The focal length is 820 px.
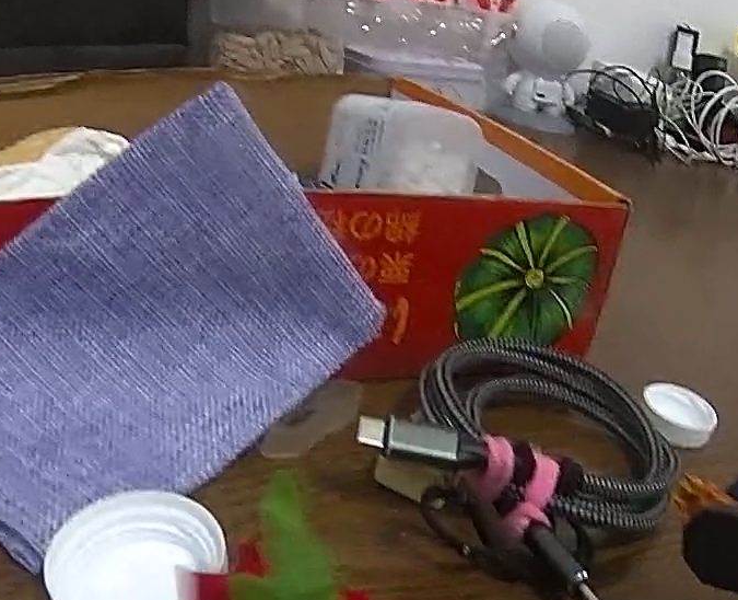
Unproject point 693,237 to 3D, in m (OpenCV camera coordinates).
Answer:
(0.227, -0.050, 0.541)

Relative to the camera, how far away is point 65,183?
280 mm

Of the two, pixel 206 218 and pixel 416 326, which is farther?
pixel 416 326

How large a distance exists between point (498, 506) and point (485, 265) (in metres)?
0.095

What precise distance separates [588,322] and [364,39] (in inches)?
18.36

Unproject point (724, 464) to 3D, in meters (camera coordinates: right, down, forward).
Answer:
(0.132, 0.055, 0.278)

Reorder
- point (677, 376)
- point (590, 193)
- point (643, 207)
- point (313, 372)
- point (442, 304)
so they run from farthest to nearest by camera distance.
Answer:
point (643, 207) > point (677, 376) > point (590, 193) > point (442, 304) > point (313, 372)

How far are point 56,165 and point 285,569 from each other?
0.686 ft

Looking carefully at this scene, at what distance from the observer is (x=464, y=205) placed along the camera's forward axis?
0.264 metres

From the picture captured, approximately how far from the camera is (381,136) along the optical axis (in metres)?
0.386

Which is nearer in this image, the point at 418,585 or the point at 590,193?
the point at 418,585

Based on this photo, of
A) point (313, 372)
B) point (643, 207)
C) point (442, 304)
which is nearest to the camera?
point (313, 372)

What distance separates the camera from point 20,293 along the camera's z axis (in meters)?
0.218

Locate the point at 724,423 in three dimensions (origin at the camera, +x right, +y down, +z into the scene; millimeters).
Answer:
(145, 44, 306)

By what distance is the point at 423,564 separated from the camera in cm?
20.6

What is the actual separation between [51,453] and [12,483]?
0.055 ft

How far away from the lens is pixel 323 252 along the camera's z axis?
24.6 centimetres

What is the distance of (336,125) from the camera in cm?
42.5

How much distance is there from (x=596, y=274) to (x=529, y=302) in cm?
3.0

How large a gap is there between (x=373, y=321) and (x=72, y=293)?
95 mm

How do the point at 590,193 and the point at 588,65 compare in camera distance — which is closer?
the point at 590,193

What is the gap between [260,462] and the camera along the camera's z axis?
0.235 m

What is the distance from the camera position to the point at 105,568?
16.6 cm
